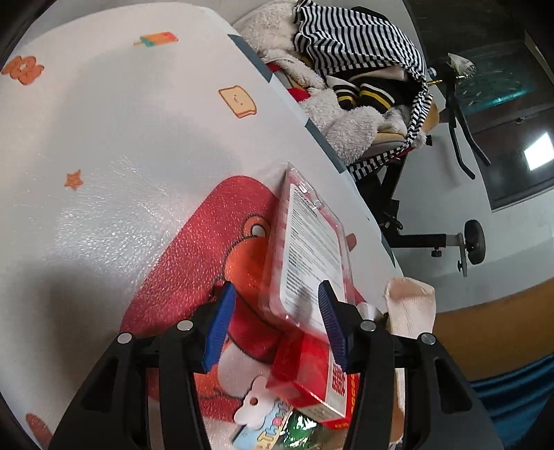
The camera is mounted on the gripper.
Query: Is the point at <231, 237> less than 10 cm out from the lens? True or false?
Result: false
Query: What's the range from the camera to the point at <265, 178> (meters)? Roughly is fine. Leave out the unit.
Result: 0.19
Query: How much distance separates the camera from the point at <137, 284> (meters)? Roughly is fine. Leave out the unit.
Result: 0.09
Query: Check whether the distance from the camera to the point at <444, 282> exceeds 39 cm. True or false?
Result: true
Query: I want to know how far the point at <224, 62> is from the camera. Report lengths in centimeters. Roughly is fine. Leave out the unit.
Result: 18
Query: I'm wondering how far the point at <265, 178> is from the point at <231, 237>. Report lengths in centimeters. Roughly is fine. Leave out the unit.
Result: 7
